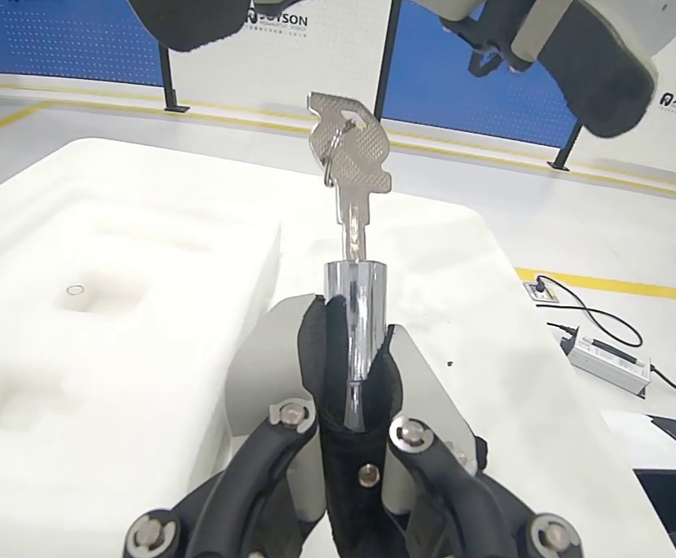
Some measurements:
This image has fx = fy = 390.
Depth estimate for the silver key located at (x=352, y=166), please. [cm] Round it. Around 12 cm.
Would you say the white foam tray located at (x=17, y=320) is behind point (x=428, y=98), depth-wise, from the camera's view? No.
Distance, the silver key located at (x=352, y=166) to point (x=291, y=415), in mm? About 76 mm, straight-line.
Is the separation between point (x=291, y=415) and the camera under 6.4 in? Yes.
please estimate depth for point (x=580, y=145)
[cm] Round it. The camera is 300 cm from point (x=580, y=145).
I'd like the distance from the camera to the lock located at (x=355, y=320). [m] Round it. It's roughly 0.11 m from the lens.
